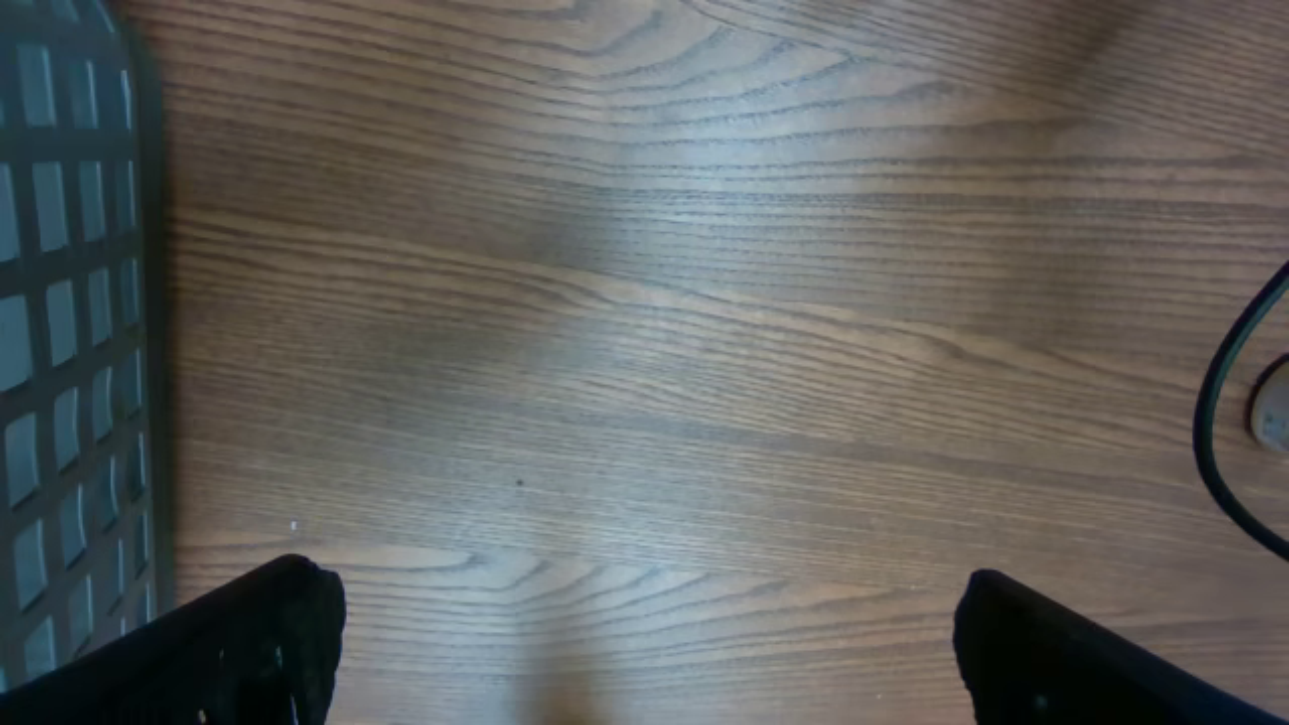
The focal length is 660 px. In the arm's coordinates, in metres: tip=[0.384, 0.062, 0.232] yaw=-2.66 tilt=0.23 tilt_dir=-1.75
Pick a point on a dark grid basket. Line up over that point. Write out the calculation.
Dark grid basket: at (87, 581)
Going straight down, the gripper lands at: (575, 302)
Error right in the picture ~ -0.182 m
Error up in the picture ~ -0.083 m
Picture right, in the arm's axes = (cos(yaw), sin(yaw)) = (cos(-2.66), sin(-2.66)) = (-0.886, -0.463)
Picture up, in the arm's axes = (-sin(yaw), cos(yaw)) = (0.463, -0.886)
Move = error right * picture right + error up * picture up = -0.182 * (-0.886, -0.463) + (-0.083) * (0.463, -0.886) = (0.123, 0.158) m
Goal = tip + move = (0.384, 0.062) + (0.123, 0.158) = (0.507, 0.220) m
Length of the move = sqrt(0.123**2 + 0.158**2) = 0.200 m
Lined up already (within 0.02 m)? 0.200 >= 0.02, so no
